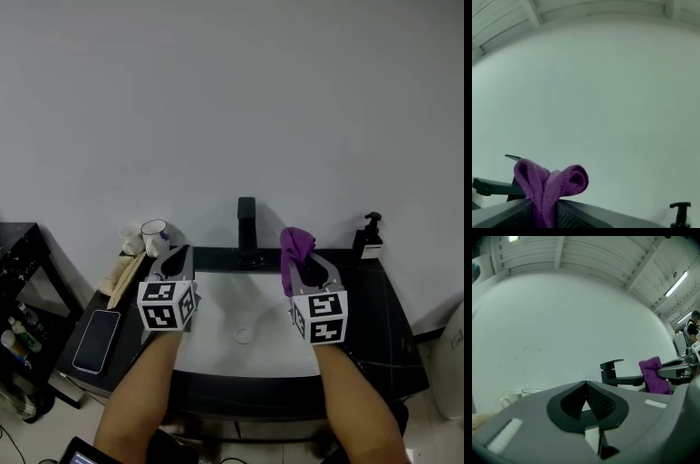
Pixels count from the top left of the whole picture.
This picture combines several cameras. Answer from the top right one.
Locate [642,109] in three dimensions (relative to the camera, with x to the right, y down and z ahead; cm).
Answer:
(17.0, -1.8, 35.6)

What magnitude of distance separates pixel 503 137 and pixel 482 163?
0.445 ft

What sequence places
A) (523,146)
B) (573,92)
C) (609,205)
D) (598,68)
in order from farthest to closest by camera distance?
(598,68) → (573,92) → (523,146) → (609,205)

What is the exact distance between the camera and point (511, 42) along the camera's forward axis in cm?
121.3

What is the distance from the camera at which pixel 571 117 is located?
359mm

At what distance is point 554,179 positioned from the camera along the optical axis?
0.09 metres

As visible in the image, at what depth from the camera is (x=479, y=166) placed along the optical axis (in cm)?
26.2

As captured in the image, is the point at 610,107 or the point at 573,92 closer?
the point at 610,107

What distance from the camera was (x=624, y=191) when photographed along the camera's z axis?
0.23 meters

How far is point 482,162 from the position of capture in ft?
0.89

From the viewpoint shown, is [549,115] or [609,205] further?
[549,115]

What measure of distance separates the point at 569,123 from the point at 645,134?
216mm

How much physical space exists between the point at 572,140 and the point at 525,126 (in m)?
0.18

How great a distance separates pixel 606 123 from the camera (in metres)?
0.34

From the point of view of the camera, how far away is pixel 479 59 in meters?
1.27

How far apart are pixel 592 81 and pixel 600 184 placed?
1.161ft

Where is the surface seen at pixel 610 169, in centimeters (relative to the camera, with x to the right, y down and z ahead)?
(6.5, 12.7, 25.8)
